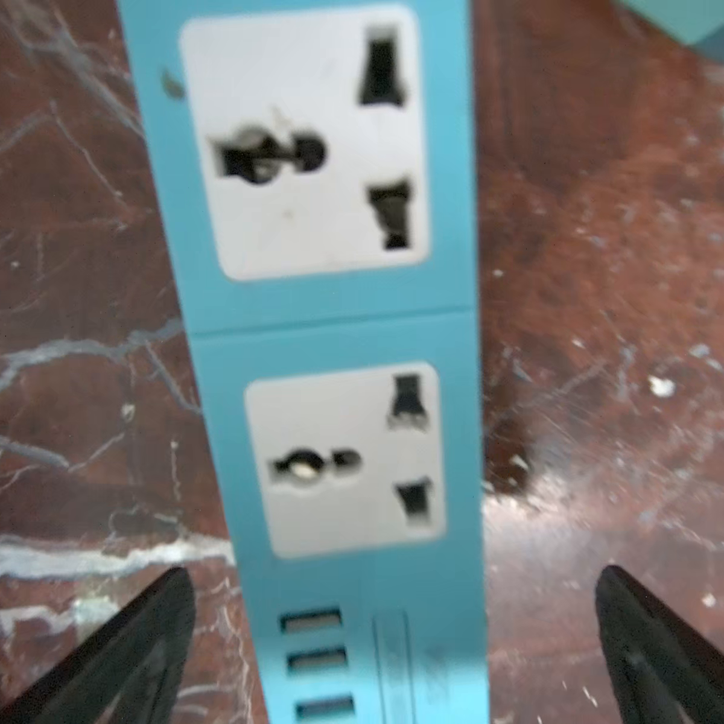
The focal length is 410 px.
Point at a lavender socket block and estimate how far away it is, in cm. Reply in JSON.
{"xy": [361, 507], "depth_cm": 7.8}
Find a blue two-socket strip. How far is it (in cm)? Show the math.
Location: (338, 326)
Opposite edges: (193, 364), (478, 357)
Size in pixels = √((478 - 193)² + (364 - 357)²) = 285 px
True size ≈ 4.9 cm
Distance = focal length · true size / size in pixels = 410 · 4.9 / 285 = 7.0 cm
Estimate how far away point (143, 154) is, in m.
0.087
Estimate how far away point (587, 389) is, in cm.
10.8
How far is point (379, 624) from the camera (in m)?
0.085
